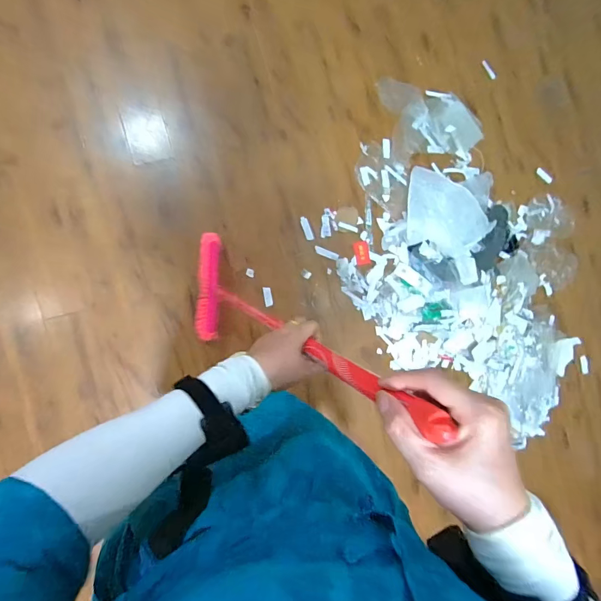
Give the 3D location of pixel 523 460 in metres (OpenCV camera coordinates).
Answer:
(0.863, 0.619, 1.463)

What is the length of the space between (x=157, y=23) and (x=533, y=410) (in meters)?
1.91

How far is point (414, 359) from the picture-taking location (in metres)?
1.39

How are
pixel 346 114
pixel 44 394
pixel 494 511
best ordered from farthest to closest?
pixel 346 114, pixel 44 394, pixel 494 511

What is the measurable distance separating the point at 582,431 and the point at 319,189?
1.36 m

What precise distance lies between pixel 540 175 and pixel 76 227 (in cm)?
171.1

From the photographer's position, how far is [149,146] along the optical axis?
4.028 ft

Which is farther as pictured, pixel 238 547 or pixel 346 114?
pixel 346 114

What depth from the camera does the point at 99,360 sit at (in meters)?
1.21

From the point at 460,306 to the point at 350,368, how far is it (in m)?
1.10

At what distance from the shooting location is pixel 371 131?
1.38 m

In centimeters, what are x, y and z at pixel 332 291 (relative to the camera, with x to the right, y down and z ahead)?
(11.6, -3.2, 135.7)

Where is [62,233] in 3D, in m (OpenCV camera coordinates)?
(-0.746, -0.211, 1.186)

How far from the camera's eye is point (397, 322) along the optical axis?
1370 millimetres

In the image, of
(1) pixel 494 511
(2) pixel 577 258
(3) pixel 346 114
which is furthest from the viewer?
(2) pixel 577 258

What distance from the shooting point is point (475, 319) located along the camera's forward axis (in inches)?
53.21

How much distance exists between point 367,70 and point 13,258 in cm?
135.9

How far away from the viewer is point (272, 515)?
30.1 centimetres

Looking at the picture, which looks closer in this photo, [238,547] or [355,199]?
[238,547]

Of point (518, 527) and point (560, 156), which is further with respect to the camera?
point (560, 156)

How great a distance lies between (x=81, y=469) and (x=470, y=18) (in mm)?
1882

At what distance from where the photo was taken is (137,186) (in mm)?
1220

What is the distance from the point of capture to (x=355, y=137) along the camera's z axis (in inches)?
54.16
